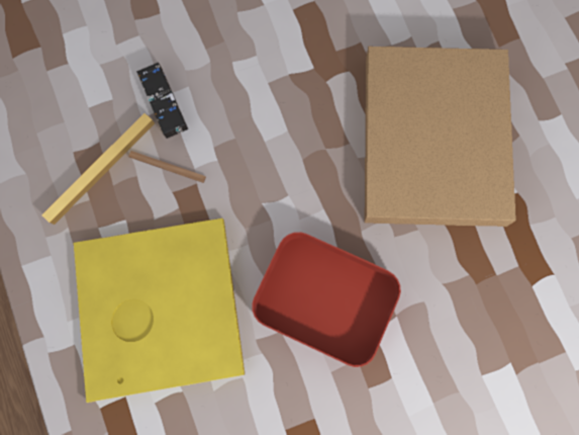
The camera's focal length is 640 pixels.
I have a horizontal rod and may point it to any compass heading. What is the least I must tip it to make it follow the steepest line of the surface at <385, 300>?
~0 deg
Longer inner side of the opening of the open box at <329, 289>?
~15 cm
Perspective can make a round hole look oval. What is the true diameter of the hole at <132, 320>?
~5 cm
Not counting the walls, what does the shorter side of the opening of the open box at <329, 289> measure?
~11 cm
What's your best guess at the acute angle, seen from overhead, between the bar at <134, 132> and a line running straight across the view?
~48 deg
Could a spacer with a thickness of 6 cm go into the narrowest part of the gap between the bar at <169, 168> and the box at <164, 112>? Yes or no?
No
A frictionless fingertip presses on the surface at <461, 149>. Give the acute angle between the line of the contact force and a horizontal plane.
~90 deg
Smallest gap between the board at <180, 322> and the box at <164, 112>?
~12 cm
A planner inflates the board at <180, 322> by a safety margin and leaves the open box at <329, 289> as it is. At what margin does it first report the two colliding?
~2 cm
